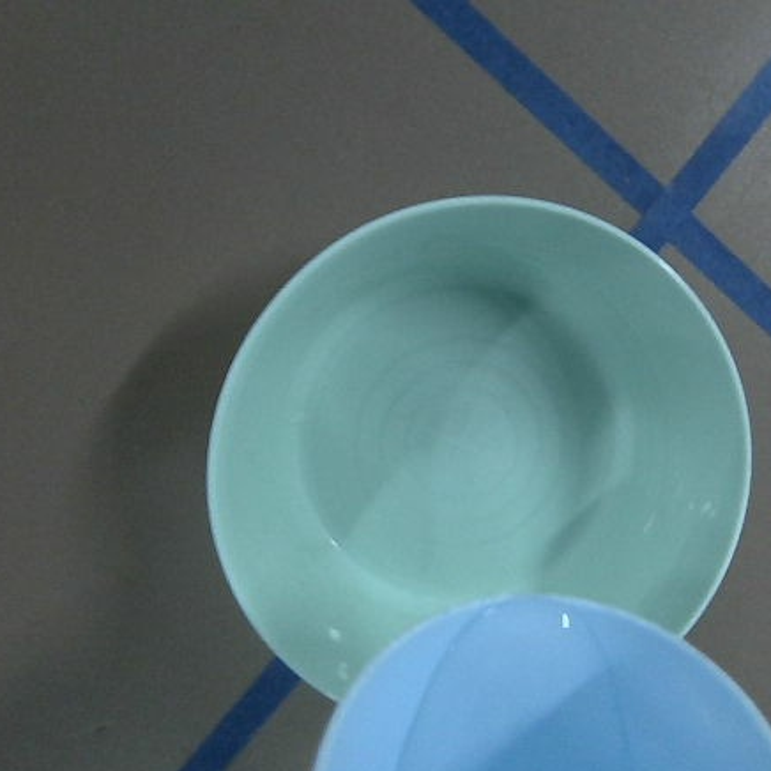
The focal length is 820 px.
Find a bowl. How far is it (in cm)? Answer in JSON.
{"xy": [485, 402], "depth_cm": 21.5}
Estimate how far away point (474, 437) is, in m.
0.216
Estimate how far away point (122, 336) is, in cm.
20.3
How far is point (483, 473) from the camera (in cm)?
21.7
